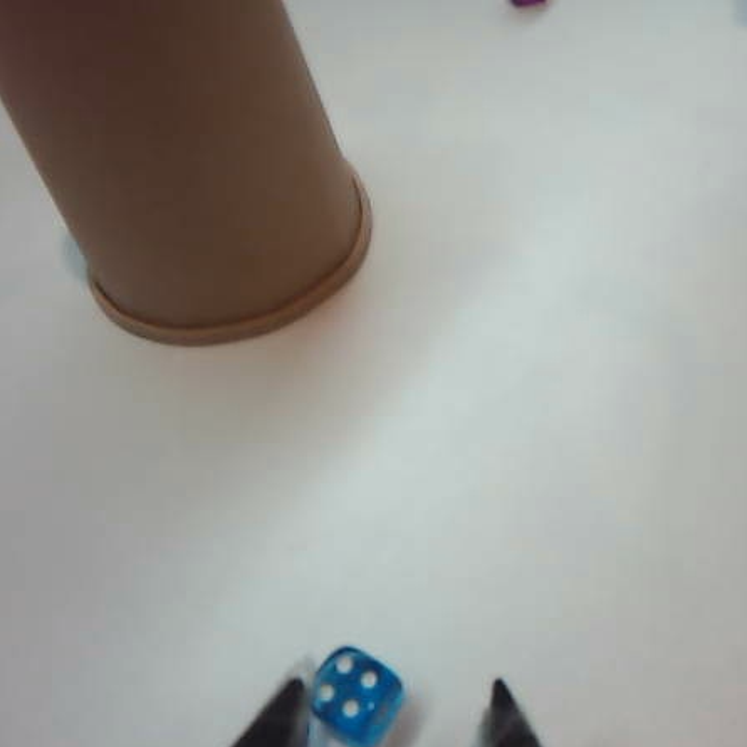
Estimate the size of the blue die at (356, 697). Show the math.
Real span ≈ 1.4 cm
Endpoints: (317, 671), (392, 722)
Span in the image = √((392 − 317)² + (722 − 671)²) = 91 px
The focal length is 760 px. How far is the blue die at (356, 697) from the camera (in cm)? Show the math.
Depth = focal length × real span ÷ span in the image = 760 × 1.4 ÷ 91 = 11.7 cm
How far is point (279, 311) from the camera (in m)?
0.179
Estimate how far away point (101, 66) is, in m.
0.131
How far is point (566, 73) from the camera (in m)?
0.229
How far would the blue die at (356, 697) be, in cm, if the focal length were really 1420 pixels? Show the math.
Depth = focal length × real span ÷ span in the image = 1420 × 1.4 ÷ 91 = 21.8 cm
